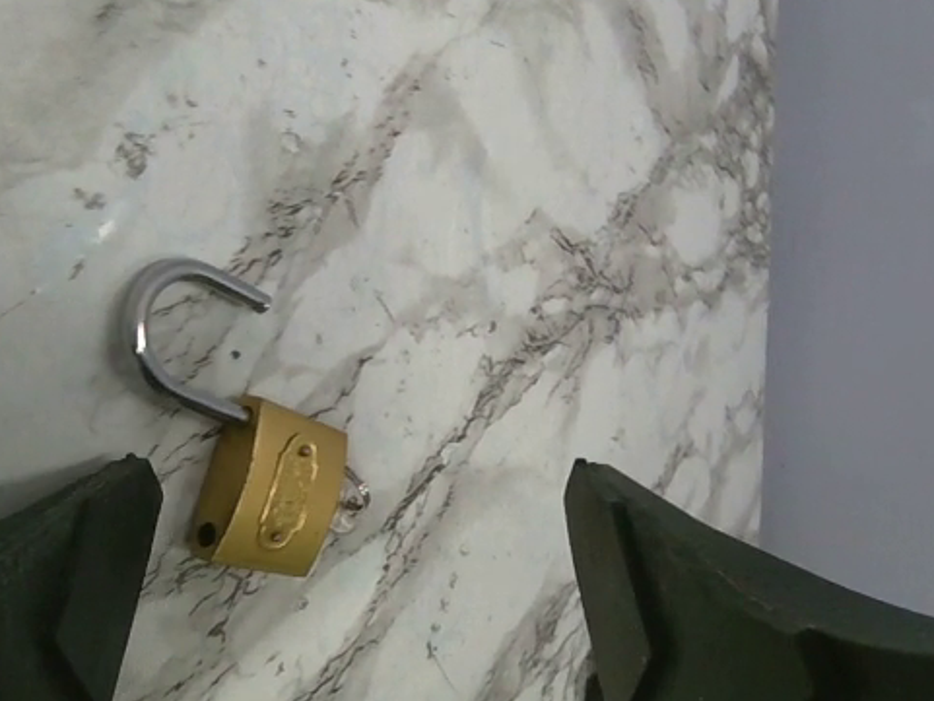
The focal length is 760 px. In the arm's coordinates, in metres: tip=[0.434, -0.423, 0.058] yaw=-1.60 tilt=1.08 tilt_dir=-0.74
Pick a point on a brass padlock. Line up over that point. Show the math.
Brass padlock: at (266, 501)
Where the gripper would land: (263, 459)
Gap right in the picture ≈ 0.000 m
Gap up in the picture ≈ -0.009 m
Picture right, in the arm's axes = (cos(yaw), sin(yaw)) = (cos(-1.60), sin(-1.60)) = (-0.029, -1.000)
Picture up, in the arm's axes = (-sin(yaw), cos(yaw)) = (1.000, -0.029)
Move = gap right × picture right + gap up × picture up = 0.000 × (-0.029, -1.000) + (-0.009) × (1.000, -0.029) = (-0.009, 0.000) m
Goal = tip + move = (0.434, -0.423) + (-0.009, 0.000) = (0.425, -0.423) m
Distance to move = √((-0.009)² + 0.000²) = 0.009 m
Lined up before the move (within 0.02 m)? 0.009 < 0.02, so yes
